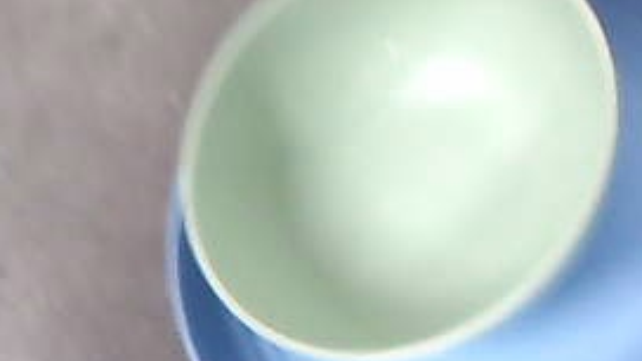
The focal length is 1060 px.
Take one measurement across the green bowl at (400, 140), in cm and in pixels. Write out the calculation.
True size: about 13.3 cm
Edges: (182, 140), (614, 140)
Apparent size = 614 - 182 = 432 px
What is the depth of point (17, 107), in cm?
46.5
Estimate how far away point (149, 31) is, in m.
0.442
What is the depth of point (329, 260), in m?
0.355
